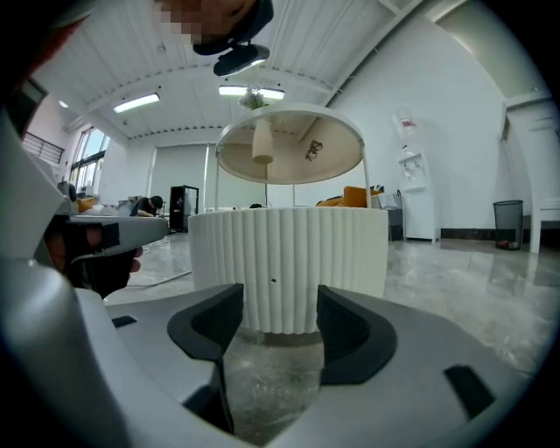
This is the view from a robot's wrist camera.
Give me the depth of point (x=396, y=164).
Approximately 120.0cm.
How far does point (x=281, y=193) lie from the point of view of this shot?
Approximately 362.6cm.
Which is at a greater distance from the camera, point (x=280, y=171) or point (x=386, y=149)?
Point (x=386, y=149).
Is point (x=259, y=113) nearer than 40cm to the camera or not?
Yes.
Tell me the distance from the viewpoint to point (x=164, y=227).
Approximately 12.1cm.
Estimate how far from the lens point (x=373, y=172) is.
Approximately 155.0cm.
